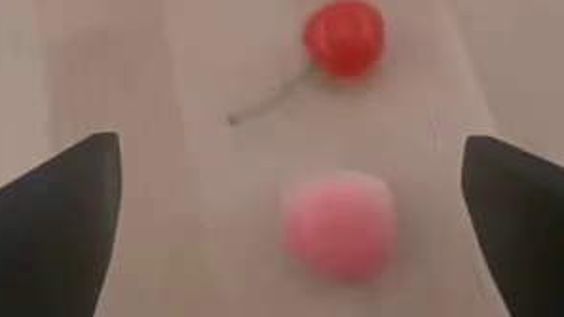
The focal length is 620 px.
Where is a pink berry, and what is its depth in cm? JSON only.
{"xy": [340, 219], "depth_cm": 16.4}
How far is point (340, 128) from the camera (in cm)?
19.4
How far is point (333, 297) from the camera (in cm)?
17.9
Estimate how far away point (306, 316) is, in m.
0.18
